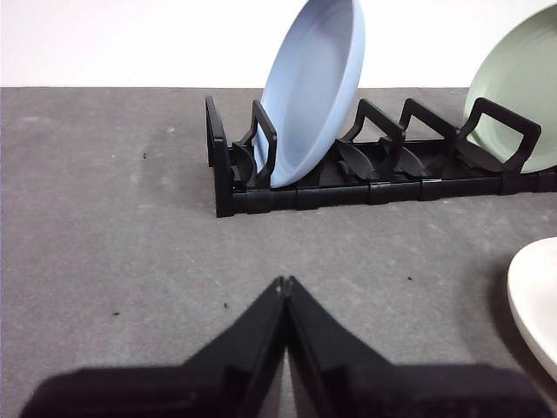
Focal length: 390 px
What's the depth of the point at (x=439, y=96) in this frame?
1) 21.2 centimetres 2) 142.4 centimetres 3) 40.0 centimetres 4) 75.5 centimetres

4

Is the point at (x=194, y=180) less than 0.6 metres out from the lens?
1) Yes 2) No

1

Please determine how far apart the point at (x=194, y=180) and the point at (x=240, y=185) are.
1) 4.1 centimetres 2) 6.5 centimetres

2

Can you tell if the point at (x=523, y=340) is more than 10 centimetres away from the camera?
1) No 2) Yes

2

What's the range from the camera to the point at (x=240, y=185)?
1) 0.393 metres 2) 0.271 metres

1

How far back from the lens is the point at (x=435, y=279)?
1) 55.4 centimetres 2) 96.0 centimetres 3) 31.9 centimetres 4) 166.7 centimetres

3

